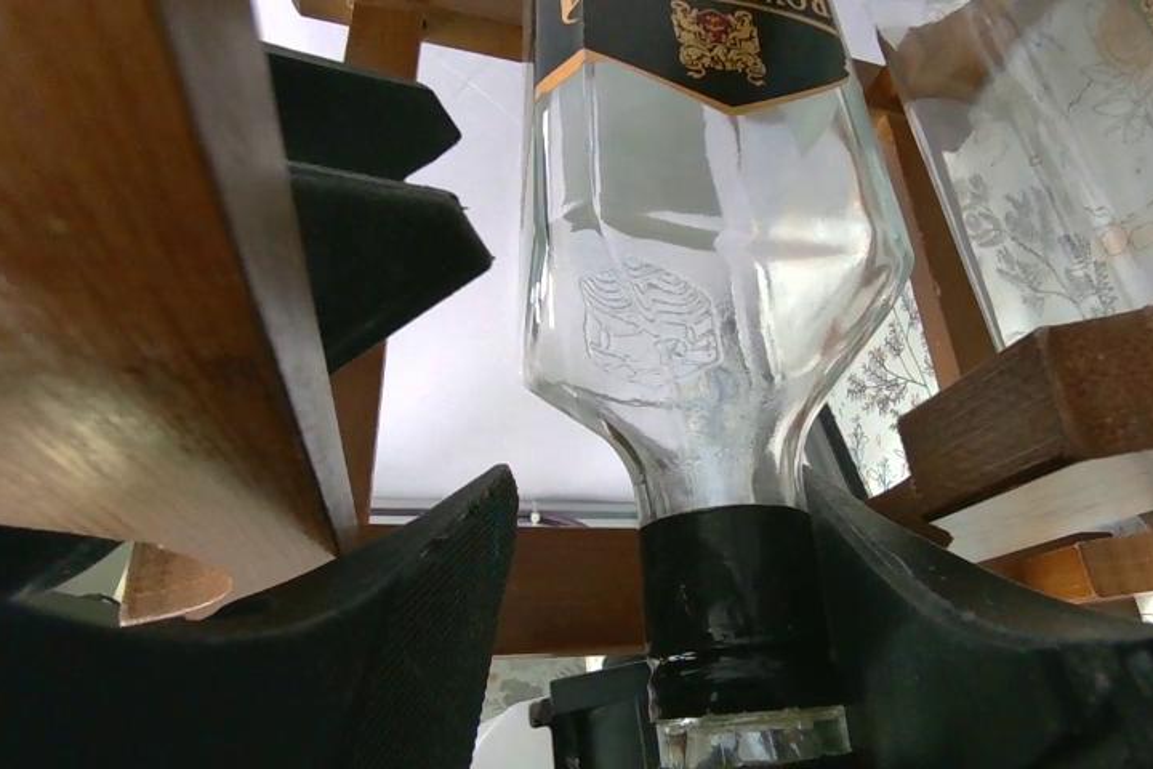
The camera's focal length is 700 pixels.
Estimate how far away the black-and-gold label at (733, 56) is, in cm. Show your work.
Real size ≈ 5.8 cm
Opposite edges: (534, 56), (846, 56)
Apparent size = 846 - 534 = 312 px
Depth = focal length × real size / apparent size = 700 × 5.8 / 312 = 13.0 cm
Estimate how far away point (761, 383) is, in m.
0.11
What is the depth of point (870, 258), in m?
0.12
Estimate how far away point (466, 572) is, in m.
0.11
